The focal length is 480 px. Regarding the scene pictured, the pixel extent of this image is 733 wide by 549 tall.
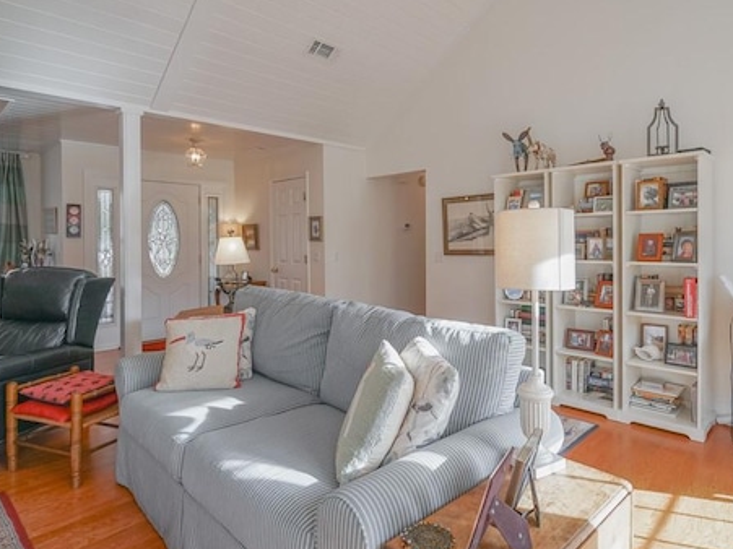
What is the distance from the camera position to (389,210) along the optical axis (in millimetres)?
5974

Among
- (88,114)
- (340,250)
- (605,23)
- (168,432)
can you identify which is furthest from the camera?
(340,250)

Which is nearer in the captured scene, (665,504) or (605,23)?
(665,504)

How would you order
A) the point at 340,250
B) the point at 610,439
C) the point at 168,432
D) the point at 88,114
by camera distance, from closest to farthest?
the point at 168,432
the point at 610,439
the point at 88,114
the point at 340,250

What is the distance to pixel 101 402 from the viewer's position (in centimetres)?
267

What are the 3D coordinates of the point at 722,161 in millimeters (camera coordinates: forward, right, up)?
(3073, 2416, 766)

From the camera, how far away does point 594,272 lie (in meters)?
3.68

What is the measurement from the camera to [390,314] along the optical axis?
2.13m

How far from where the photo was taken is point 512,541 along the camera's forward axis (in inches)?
42.9

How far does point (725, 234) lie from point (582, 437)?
5.52ft

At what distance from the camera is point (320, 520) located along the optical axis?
4.10 ft

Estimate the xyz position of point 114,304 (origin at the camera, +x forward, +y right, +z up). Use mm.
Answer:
(5771, -2940, -345)

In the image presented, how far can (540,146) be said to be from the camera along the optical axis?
3710mm

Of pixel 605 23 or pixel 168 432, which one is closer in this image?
pixel 168 432

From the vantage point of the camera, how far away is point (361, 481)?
126 centimetres

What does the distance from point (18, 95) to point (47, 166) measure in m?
2.33

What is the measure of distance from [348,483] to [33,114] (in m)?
4.51

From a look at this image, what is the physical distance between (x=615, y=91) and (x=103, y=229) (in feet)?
17.7

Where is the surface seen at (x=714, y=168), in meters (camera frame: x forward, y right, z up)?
(3.10, 2.38, 0.73)

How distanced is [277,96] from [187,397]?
9.81 feet

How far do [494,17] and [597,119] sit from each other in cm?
143

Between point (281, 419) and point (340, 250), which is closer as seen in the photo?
point (281, 419)

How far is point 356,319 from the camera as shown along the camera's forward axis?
7.28 feet
